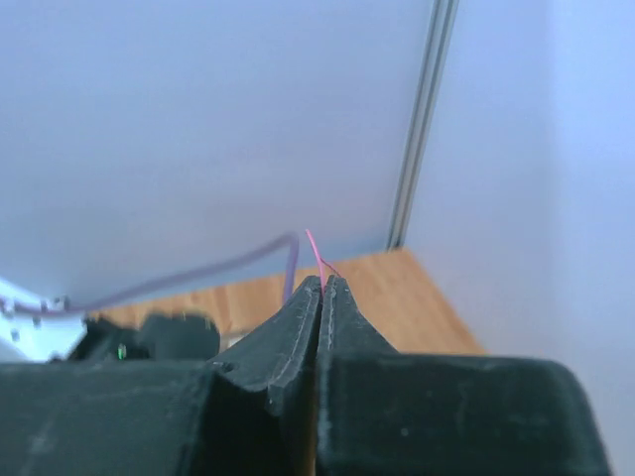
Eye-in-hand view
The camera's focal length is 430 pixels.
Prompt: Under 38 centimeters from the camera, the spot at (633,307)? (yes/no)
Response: No.

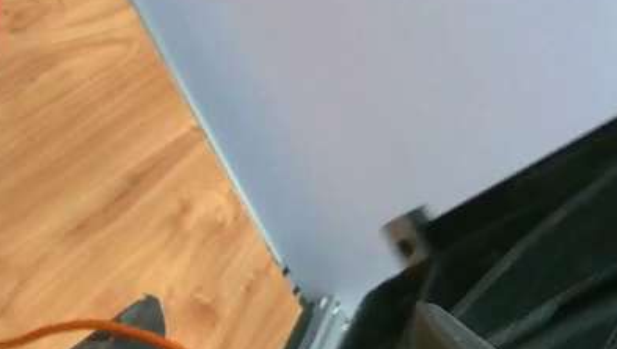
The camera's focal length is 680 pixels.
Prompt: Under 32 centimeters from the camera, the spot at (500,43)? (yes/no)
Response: No.

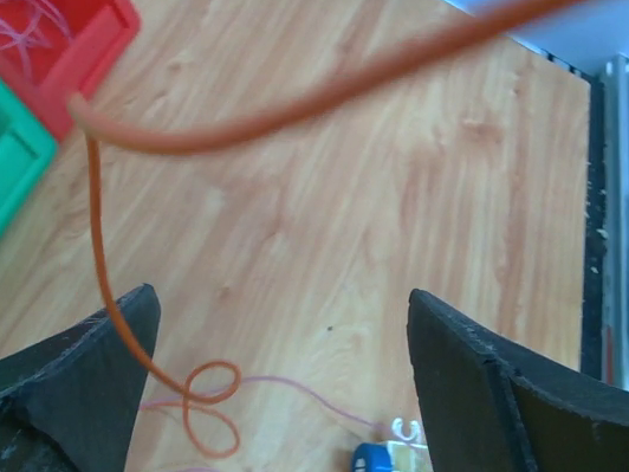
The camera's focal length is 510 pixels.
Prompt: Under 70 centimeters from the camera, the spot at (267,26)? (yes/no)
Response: Yes.

